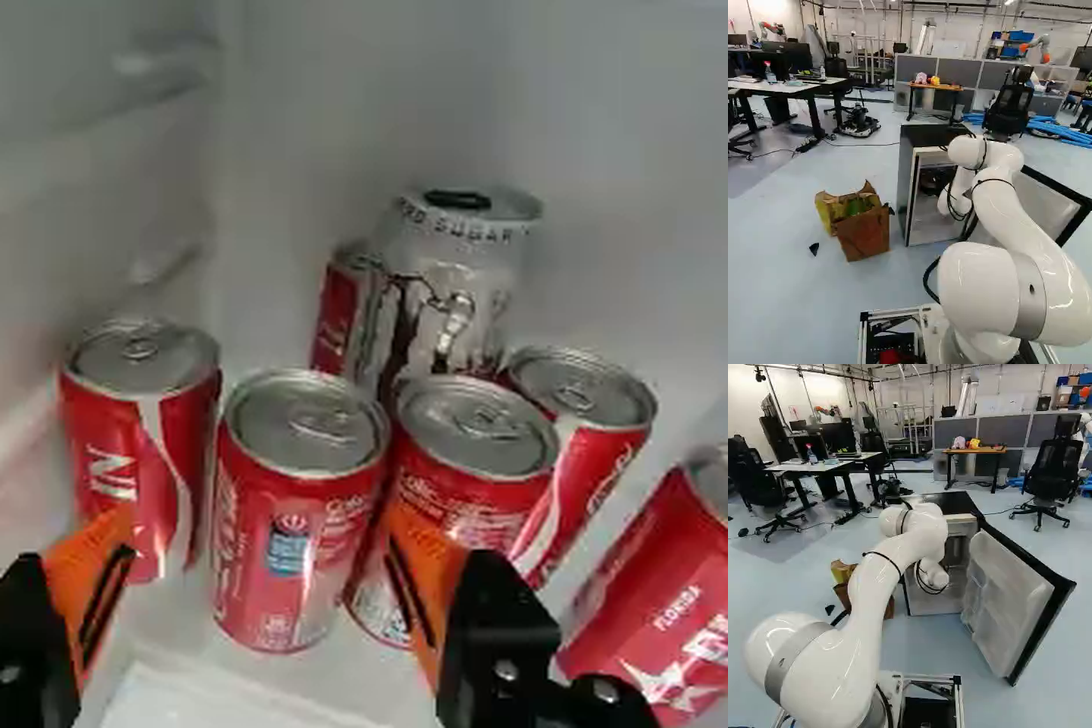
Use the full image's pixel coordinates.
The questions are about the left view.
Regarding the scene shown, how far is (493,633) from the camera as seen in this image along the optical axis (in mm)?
127

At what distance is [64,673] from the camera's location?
0.358ft

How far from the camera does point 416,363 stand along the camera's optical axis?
0.727 feet

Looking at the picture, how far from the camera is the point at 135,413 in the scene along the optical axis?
16.6 centimetres

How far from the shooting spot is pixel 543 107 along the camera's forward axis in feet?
0.967

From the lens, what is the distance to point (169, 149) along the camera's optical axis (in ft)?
0.836

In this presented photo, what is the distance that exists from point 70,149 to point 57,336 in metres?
0.065

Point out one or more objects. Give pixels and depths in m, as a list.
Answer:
- inner wall (439, 64): 0.290 m
- silver can (443, 286): 0.210 m

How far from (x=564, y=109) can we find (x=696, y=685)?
9.68 inches

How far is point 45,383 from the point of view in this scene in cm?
18.8

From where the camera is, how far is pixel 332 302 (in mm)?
306

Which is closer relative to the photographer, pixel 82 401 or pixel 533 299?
pixel 82 401

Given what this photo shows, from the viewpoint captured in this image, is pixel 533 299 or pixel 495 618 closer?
pixel 495 618

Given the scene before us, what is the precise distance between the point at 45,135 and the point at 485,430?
172 millimetres

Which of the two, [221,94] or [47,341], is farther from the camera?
[221,94]

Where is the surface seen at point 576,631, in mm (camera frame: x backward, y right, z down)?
(-222, 80, 104)

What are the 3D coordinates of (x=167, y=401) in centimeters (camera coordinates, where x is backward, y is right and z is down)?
(-16.9, -6.2, 1.2)

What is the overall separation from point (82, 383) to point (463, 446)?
125mm
